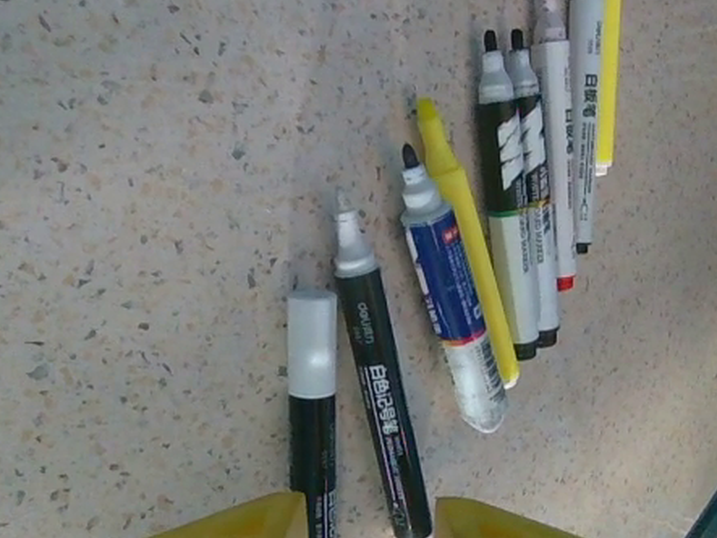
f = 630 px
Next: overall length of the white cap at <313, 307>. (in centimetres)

About 3.3cm.

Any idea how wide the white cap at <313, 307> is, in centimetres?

About 1.4cm.

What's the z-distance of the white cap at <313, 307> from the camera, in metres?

About 0.187m.

